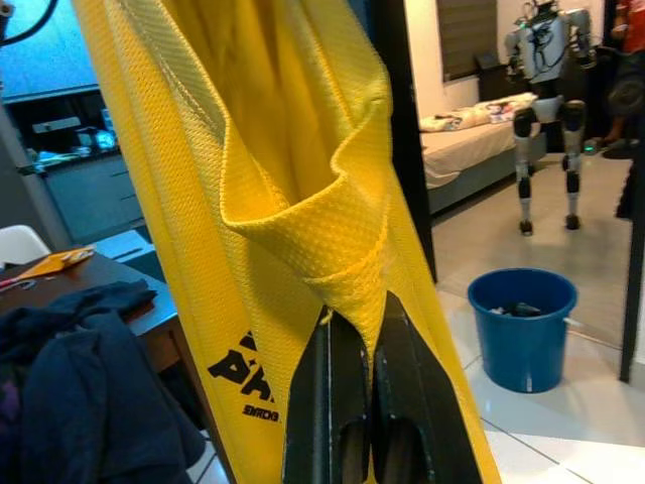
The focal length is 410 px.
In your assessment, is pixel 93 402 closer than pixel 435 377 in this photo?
No

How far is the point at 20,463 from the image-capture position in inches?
17.63

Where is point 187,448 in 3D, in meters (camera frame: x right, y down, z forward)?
(-0.190, 0.303, 0.586)

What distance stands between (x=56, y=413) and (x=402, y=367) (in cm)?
53.6

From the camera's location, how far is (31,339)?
0.538 metres

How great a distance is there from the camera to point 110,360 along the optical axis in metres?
0.505

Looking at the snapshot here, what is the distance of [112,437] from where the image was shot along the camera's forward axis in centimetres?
49.0

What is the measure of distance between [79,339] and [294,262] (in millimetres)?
532

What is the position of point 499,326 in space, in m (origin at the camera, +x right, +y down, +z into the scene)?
(0.472, 0.235, 1.075)

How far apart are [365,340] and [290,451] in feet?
0.075

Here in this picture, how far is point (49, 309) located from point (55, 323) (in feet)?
0.080

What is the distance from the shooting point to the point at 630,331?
1.034m

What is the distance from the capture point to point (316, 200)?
0.215ft

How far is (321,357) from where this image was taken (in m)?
0.071

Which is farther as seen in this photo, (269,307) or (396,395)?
(269,307)

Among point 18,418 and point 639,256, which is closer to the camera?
point 18,418

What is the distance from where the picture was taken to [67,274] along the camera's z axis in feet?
2.900
